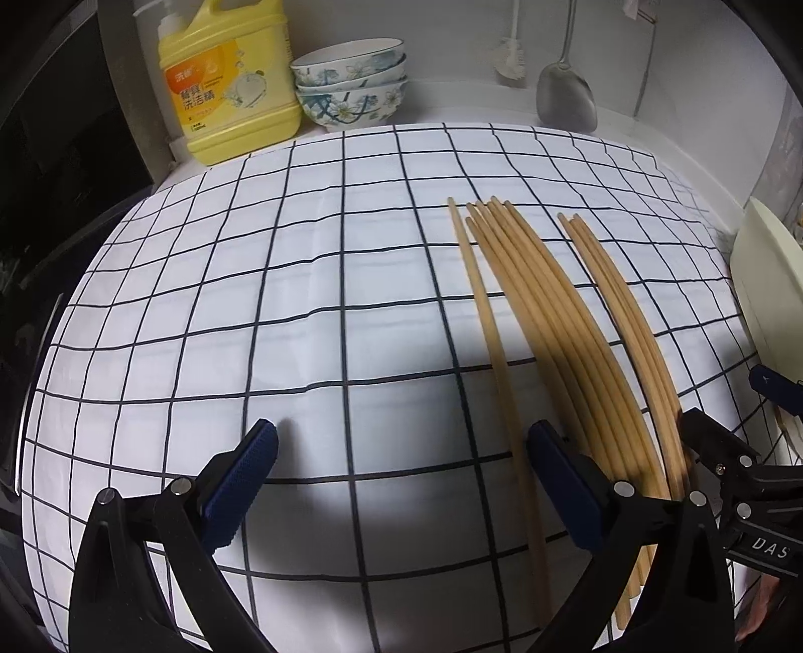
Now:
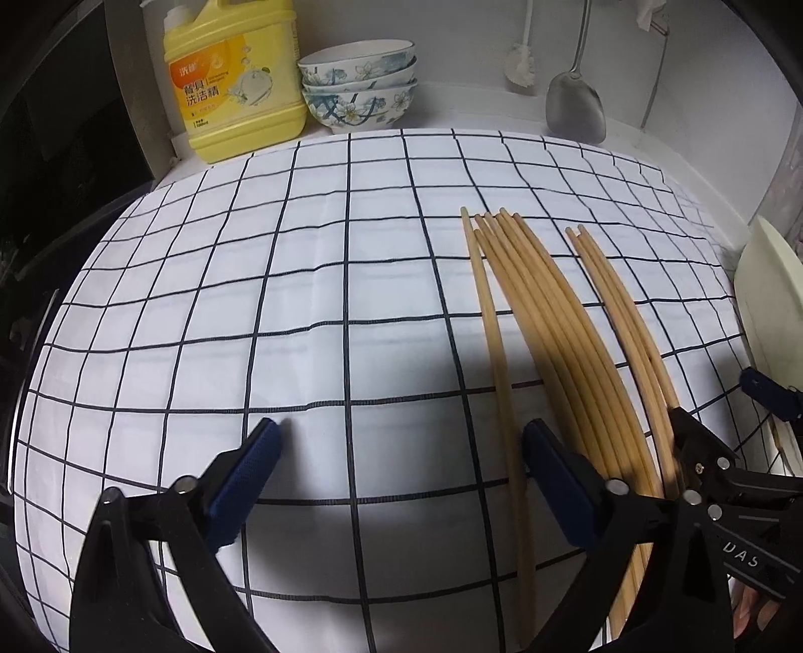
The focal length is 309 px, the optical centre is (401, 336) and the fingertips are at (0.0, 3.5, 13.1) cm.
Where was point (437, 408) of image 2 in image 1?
[433, 385]
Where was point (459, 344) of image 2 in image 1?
[452, 326]
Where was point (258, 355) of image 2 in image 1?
[259, 342]
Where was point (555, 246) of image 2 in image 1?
[547, 231]
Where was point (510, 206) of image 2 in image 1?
[501, 194]
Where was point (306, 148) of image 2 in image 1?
[302, 147]
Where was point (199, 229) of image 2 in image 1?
[200, 228]
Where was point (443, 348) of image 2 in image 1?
[437, 329]
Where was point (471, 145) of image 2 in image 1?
[462, 138]
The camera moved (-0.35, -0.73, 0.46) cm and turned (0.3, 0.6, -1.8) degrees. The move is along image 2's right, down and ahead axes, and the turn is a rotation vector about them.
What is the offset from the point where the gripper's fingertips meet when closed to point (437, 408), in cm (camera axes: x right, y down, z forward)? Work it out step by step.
Match in image 1: (433, 385)
Lens distortion: too large to triangulate
Depth by eye: about 12.0 cm
Right of the camera = (x - centre x) * depth / focal length = (437 - 401) * 12.0 / 309 = 1.4 cm
Down from the camera = (y - centre y) * depth / focal length = (408 - 336) * 12.0 / 309 = 2.8 cm
From the fingertips = (right, down, depth) - fingertips = (1.4, 2.8, 12.0) - (0.0, 3.5, 13.1) = (1.4, -0.7, -1.1) cm
Between the fingers? yes
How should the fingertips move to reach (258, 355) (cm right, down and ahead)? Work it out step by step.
Match in image 1: (259, 342)
Lens distortion: small
Corrected for the turn = (259, 342) rotated by (-0.3, -0.6, 1.8) degrees = (255, 339)
Parallax in y = 339 - 355 = -16 px
Pixels from centre = 339 - 336 = 3 px
Depth = (focal length * move down - pixels from centre * move ahead) / parallax = (309 * (-0.73) - 3 * 0.46) / (-16) = (-225.57 - 1.38) / (-16) = -226.95 / (-16) = 14.2 cm
Right of the camera: about -7.1 cm
Down from the camera: about 1.0 cm
From the fingertips = (right, down, depth) - fingertips = (-7.1, 1.0, 14.2) - (0.0, 3.5, 13.1) = (-7.1, -2.5, 1.1) cm
Between the fingers? no
